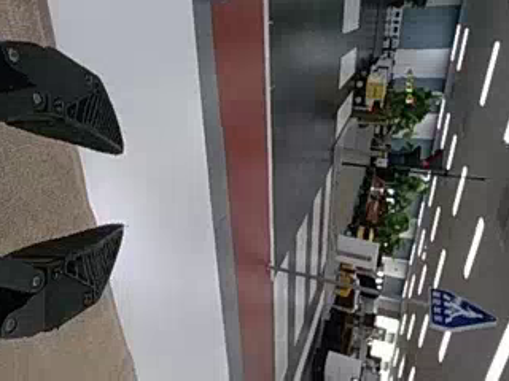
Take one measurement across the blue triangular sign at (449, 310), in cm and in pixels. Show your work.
Physical span ≈ 43.4 cm
Edge pixels: (430, 310), (482, 310)
Span in pixels = 482 - 430 = 52 px
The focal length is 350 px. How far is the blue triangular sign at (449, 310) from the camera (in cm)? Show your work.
Depth = focal length · physical span / span in pixels = 350 · 43.4 / 52 = 292.1 cm
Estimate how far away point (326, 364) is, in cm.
742.1
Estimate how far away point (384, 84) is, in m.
7.893
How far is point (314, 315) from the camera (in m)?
7.081
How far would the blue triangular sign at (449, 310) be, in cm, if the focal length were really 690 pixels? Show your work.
Depth = focal length · physical span / span in pixels = 690 · 43.4 / 52 = 575.9 cm
